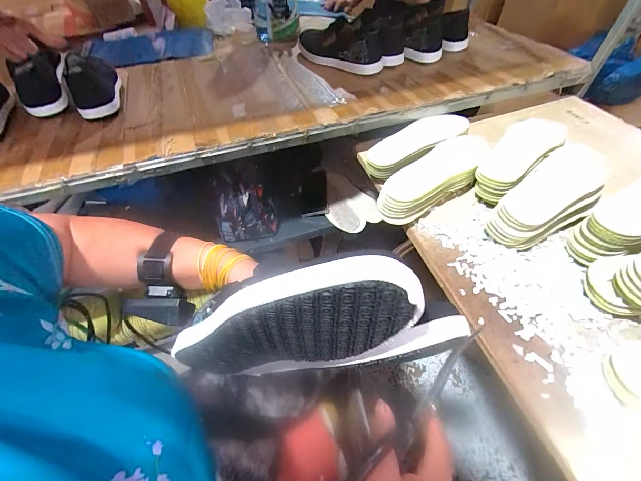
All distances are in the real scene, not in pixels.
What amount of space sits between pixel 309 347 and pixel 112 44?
1.356 metres

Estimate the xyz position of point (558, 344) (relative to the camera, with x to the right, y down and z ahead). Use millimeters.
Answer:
(297, 130, 370)

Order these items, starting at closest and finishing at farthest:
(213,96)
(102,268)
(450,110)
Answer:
(102,268) < (450,110) < (213,96)

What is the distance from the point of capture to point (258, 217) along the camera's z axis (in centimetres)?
71.4

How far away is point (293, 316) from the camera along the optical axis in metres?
0.199

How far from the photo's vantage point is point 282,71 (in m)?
0.767

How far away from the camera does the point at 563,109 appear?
69.2cm

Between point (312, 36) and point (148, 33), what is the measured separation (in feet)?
2.773

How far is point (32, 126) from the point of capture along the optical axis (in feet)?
2.110

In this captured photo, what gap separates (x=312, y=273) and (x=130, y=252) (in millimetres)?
246

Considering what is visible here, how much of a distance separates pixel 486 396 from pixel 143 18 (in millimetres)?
1845

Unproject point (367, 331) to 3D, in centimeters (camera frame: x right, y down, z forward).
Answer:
(3.2, 6.3, 20.6)

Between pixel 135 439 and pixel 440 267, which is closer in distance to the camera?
pixel 135 439

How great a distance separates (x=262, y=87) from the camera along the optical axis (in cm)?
74.5

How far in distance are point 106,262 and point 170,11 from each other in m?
1.170

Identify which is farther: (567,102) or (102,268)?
(567,102)

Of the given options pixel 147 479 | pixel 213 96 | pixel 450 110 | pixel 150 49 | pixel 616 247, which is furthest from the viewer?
pixel 150 49

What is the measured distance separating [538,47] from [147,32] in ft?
4.495

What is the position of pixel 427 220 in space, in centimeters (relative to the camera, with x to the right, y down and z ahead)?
(18.6, -3.5, 51.8)

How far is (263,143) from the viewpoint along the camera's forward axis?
56.5 cm

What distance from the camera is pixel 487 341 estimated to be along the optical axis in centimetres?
38.2

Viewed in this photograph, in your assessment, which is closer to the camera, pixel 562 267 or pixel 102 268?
pixel 102 268

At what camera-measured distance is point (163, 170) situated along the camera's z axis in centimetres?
53.7
